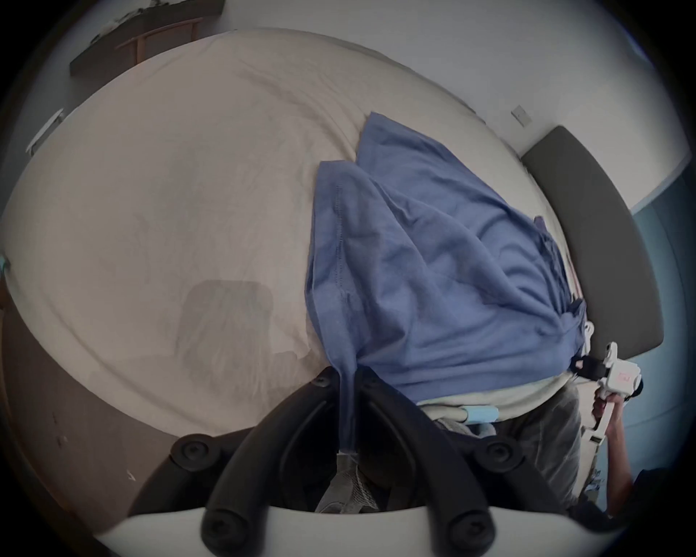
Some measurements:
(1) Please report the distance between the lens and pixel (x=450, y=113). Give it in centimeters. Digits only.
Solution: 44.5
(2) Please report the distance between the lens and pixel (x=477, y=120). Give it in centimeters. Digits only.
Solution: 69.0
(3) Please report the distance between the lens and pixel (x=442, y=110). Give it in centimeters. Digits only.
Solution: 41.9
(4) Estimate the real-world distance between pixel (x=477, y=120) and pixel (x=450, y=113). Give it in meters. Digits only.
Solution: 0.499
